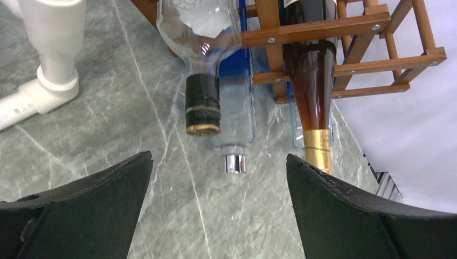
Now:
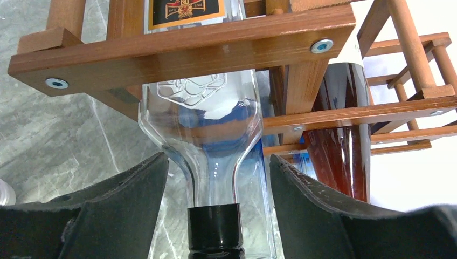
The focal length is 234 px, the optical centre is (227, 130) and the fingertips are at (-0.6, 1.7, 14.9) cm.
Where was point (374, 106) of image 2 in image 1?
[326, 21]
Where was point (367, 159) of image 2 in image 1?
[329, 77]
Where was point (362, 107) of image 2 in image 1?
[316, 22]
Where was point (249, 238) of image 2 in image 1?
[233, 125]
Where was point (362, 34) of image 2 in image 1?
out of view
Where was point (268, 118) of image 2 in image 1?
[248, 32]
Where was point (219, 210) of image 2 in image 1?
[204, 76]
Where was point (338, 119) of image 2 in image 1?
[299, 31]
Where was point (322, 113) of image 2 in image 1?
[288, 26]
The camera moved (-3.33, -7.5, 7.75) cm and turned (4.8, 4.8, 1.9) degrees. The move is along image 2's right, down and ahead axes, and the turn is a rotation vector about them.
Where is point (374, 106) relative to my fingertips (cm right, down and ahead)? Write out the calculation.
Same point in image 1: (326, 21)
Lens distortion: small
With the camera's turn undone = (326, 21) rotated by (-4.8, -4.8, -1.9) degrees = (298, 44)
Disparity in x = 298 - 374 = -76 px
Pixels from centre = 298 - 227 = 71 px
Depth = (focal length * move right - pixels from centre * move ahead) / disparity = (234 * (-3.33) - 71 * 7.75) / (-76) = (-779.22 - 550.25) / (-76) = -1329.47 / (-76) = 17.5 cm
Right of the camera = (x - centre x) * depth / focal length = (374 - 227) * 17.5 / 234 = 11.0 cm
Down from the camera = (y - centre y) * depth / focal length = (106 - 130) * 17.5 / 234 = -1.8 cm
From the fingertips = (right, down, depth) - fingertips = (11.0, -1.8, 17.5) - (-0.6, 1.7, 14.9) = (11.6, -3.5, 2.6) cm
Would closing now pinch that exact spot? no
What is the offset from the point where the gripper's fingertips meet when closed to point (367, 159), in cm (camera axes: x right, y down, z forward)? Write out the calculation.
Same point in image 1: (329, 77)
Lens distortion: small
With the camera's turn undone = (329, 77) rotated by (-4.8, -4.8, -1.9) degrees = (304, 96)
Disparity in x = 304 - 367 = -63 px
Pixels from centre = 304 - 227 = 77 px
Depth = (focal length * move right - pixels from centre * move ahead) / disparity = (234 * (-3.33) - 77 * 7.75) / (-63) = (-779.22 - 596.75) / (-63) = -1375.97 / (-63) = 21.8 cm
Right of the camera ≈ 13.2 cm
Down from the camera ≈ 2.7 cm
From the fingertips = (right, down, depth) - fingertips = (13.2, 2.7, 21.8) - (-0.6, 1.7, 14.9) = (13.8, 1.0, 6.9) cm
Would closing now pinch that exact spot? no
